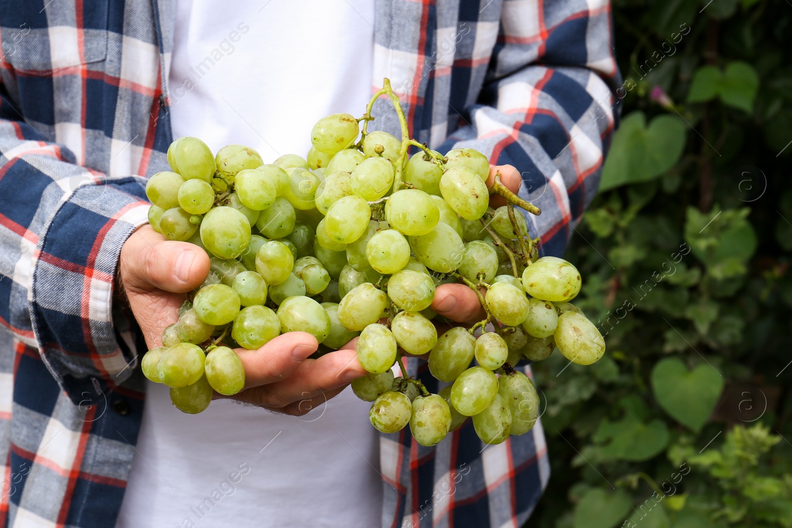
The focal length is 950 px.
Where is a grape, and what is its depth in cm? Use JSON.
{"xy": [519, 401], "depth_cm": 53.0}
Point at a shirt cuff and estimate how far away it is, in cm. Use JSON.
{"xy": [86, 289], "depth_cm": 55.5}
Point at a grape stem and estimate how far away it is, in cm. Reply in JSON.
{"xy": [401, 127], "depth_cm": 53.8}
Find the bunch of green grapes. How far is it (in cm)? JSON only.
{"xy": [364, 275], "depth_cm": 51.8}
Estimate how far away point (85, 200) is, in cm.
56.1
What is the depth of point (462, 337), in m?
0.512
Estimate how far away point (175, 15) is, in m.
0.623
